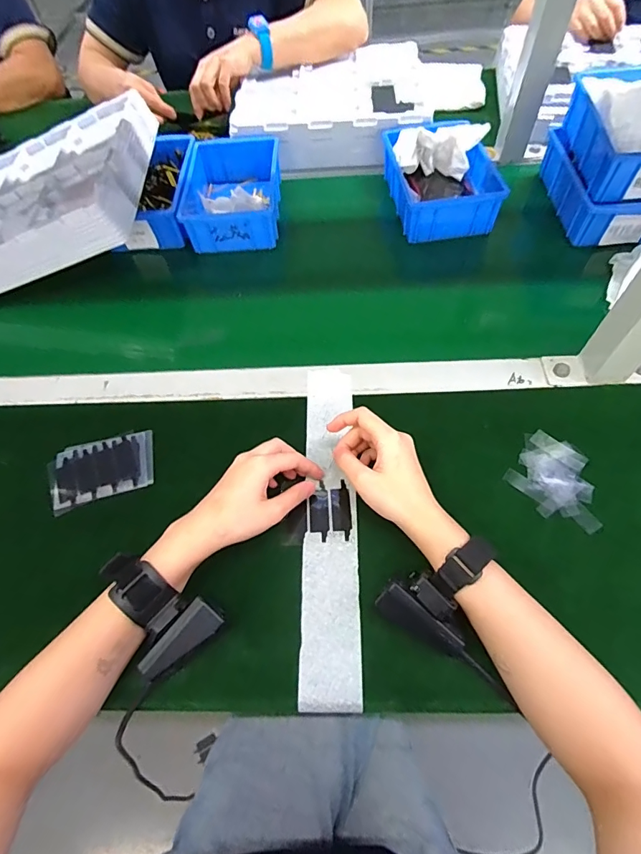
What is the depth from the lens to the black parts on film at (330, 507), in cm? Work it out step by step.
Edge pixels: (322, 484), (322, 540)
Actual span across the view ≈ 5.4 cm
Span in pixels = 540 - 484 = 56 px
Focal length ≈ 430 px
Distance = focal length × actual span / span in pixels = 430 × 5.4 / 56 = 41.5 cm
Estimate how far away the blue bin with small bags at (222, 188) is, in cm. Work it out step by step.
Edge pixels: (229, 138), (229, 253)
Actual span across the view ≈ 17.1 cm
Span in pixels = 253 - 138 = 115 px
Distance = focal length × actual span / span in pixels = 430 × 17.1 / 115 = 63.9 cm
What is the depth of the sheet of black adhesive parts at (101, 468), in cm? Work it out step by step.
Edge pixels: (49, 486), (153, 452)
Actual span across the view ≈ 11.5 cm
Span in pixels = √((153 - 49)² + (486 - 452)²) = 109 px
Distance = focal length × actual span / span in pixels = 430 × 11.5 / 109 = 45.4 cm
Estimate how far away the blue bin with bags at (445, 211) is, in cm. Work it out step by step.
Edge pixels: (385, 181), (505, 182)
Actual span across the view ≈ 17.0 cm
Span in pixels = √((505 - 385)² + (182 - 181)²) = 120 px
Distance = focal length × actual span / span in pixels = 430 × 17.0 / 120 = 60.9 cm
